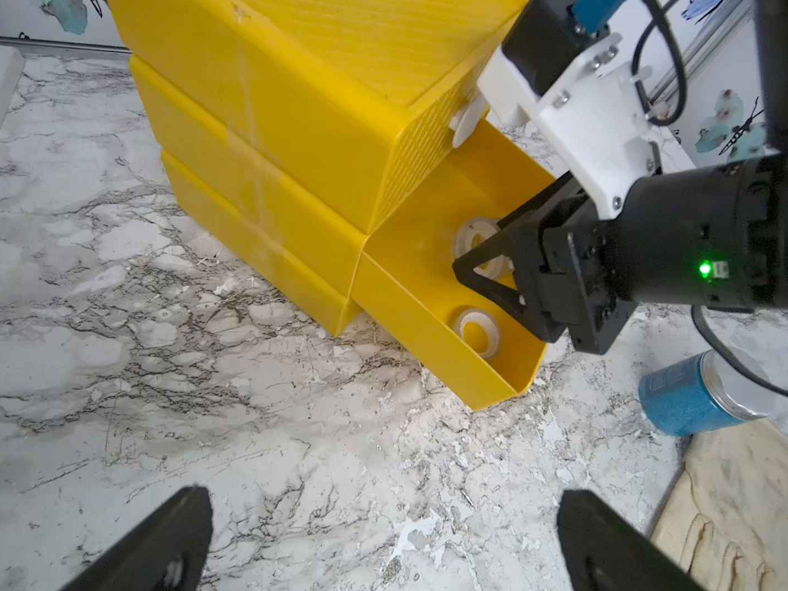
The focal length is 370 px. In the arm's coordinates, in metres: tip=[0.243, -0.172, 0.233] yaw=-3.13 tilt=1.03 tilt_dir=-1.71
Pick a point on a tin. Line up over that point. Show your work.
Tin: pixel (675, 397)
Going straight down, the gripper lands at: (311, 525)
Offset right in the image ~ 0.336 m
Offset up in the image ~ 0.100 m
Image right, in the arm's axes = (cos(yaw), sin(yaw)) = (cos(-3.13), sin(-3.13)) = (-1.000, -0.012)
Image up, in the arm's axes = (-sin(yaw), cos(yaw)) = (0.012, -1.000)
Move = offset right * image right + offset up * image up = 0.336 * (-1.000, -0.012) + 0.100 * (0.012, -1.000) = (-0.335, -0.104) m
Goal = tip + move = (0.243, -0.172) + (-0.335, -0.104) = (-0.092, -0.276) m
Distance to move = sqrt((-0.335)**2 + (-0.104)**2) = 0.351 m
Lined up before moving (within 0.02 m)? 0.351 >= 0.02, so no
